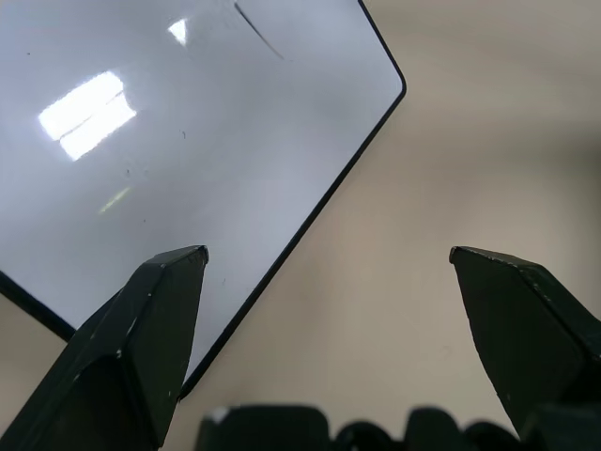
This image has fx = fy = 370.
If I drew a straight line from the spot at pixel <270, 252> to the spot at pixel <171, 283>, how long would it be?
1: 113 mm 2: 170 mm
1: 113 mm
Work out whether the spot at pixel <547, 271> or the spot at pixel <228, 22> is the more distant one.
1: the spot at pixel <228, 22> 2: the spot at pixel <547, 271>
1: the spot at pixel <228, 22>
What distance separates the spot at pixel <148, 178> from the camera?
1: 73 mm 2: 153 mm
2: 153 mm
Give me the direct distance from the spot at pixel <210, 65> to the spot at pixel <547, 271>.
1: 79 mm 2: 165 mm 3: 346 mm 4: 38 mm
2: 165 mm
Please identify which of the spot at pixel <171, 283> and the spot at pixel <222, 40> is nearest the camera.
1: the spot at pixel <171, 283> 2: the spot at pixel <222, 40>
1: the spot at pixel <171, 283>
Looking at this photo, what's the depth of the spot at pixel <210, 65>?
1: 275 mm 2: 179 mm
2: 179 mm
Roughly how far is the spot at pixel <148, 178> from the spot at pixel <222, 40> in the actual scene?
1: 135 mm 2: 32 mm 3: 83 mm 4: 51 mm
3: 83 mm
Camera-to-spot at pixel <270, 252> range?
1: 188 mm 2: 274 mm
1: 188 mm
